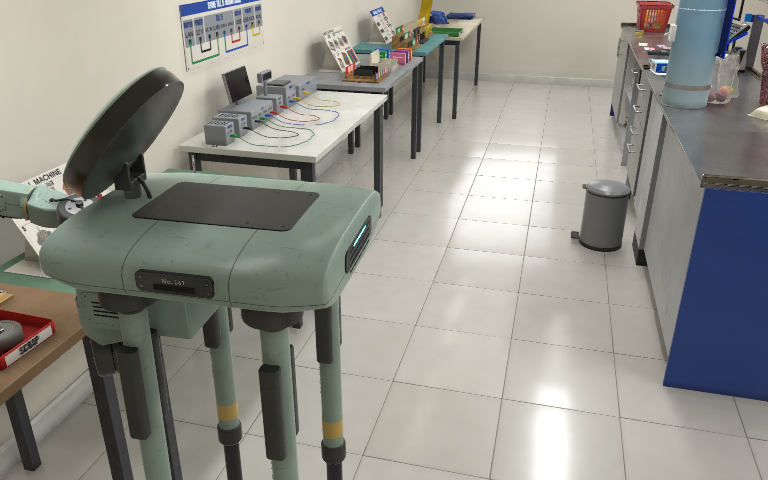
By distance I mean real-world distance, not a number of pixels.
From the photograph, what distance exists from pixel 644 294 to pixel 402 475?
1.820 metres

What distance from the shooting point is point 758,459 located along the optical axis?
2392 millimetres

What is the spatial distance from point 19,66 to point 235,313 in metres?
1.513

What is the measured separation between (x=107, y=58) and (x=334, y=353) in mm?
1876

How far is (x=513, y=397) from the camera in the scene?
2707mm

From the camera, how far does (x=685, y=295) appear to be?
2594mm

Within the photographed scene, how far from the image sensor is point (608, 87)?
26.799 feet

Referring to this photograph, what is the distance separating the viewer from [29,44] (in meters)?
2.227

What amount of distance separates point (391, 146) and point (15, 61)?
3.924 meters

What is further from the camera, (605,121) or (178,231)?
(605,121)

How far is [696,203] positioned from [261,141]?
6.275 feet

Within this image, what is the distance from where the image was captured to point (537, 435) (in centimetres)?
250.2

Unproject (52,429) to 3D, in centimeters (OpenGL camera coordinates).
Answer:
(-124.6, -71.2, -251.9)

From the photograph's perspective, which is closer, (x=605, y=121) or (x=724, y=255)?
(x=724, y=255)

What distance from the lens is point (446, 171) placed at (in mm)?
5272

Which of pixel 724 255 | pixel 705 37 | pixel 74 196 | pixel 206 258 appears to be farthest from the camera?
pixel 705 37

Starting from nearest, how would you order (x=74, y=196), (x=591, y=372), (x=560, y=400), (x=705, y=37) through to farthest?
(x=74, y=196) < (x=560, y=400) < (x=591, y=372) < (x=705, y=37)

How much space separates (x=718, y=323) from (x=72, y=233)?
7.900 feet

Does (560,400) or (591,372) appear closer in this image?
(560,400)

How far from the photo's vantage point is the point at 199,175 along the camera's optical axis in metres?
1.244

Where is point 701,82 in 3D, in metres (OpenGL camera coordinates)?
(1.593, 0.790, -3.363)

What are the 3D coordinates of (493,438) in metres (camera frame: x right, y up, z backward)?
(0.406, -0.736, -2.485)

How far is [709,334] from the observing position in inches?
103.68
